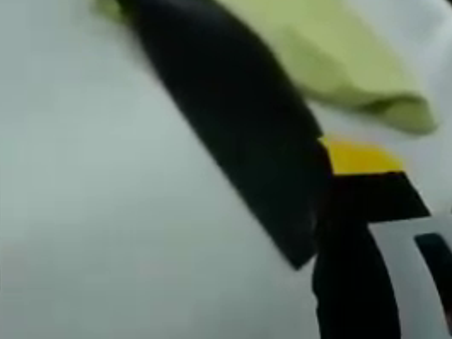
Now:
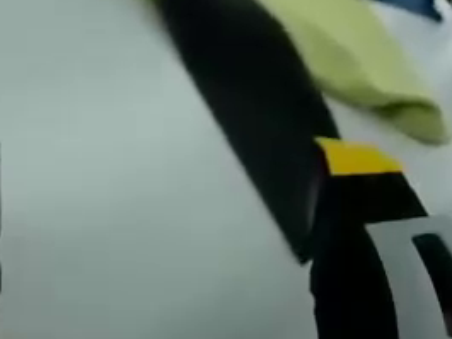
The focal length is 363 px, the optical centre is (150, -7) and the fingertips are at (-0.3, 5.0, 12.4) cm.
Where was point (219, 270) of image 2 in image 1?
[211, 279]
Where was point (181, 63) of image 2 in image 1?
[159, 82]
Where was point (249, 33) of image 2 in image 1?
[226, 46]
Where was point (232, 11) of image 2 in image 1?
[207, 26]
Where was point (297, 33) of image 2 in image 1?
[275, 41]
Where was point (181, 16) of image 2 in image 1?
[155, 35]
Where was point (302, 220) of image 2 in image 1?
[303, 222]
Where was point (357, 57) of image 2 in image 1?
[338, 58]
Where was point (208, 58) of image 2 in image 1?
[186, 75]
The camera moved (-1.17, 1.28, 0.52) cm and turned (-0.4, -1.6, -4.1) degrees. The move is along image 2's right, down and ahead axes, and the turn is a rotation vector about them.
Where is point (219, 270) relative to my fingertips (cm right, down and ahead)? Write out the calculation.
Match in image 1: (211, 279)
Lens distortion: too large to triangulate
Depth ~ 14.3 cm
Right of the camera ~ 3.5 cm
Down from the camera ~ 14.2 cm
From the fingertips = (right, down, depth) - fingertips = (3.5, 14.2, 14.3) - (-0.3, 5.0, 12.4) = (3.8, 9.2, 1.9) cm
Would closing now pinch that exact spot? no
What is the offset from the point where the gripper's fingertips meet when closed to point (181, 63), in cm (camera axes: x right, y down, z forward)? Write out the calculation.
Match in image 1: (159, 82)
Lens distortion: small
With the camera's turn undone = (159, 82) rotated by (0.4, 1.6, 4.1) degrees = (163, 80)
Shift in x = 163 - 181 = -18 px
Pixels from centre = 163 - 150 = 13 px
Depth = (focal length * move right - pixels from centre * move ahead) / shift = (363 * (-1.17) - 13 * 0.52) / (-18) = (-424.71 - 6.76) / (-18) = -431.47 / (-18) = 24.0 cm
Right of the camera = (x - centre x) * depth / focal length = (181 - 150) * 24.0 / 363 = 2.0 cm
Down from the camera = (y - centre y) * depth / focal length = (63 - (-7)) * 24.0 / 363 = 4.6 cm
From the fingertips = (right, down, depth) - fingertips = (2.0, 4.6, 24.0) - (-0.3, 5.0, 12.4) = (2.3, -0.4, 11.6) cm
Would closing now pinch that exact spot? no
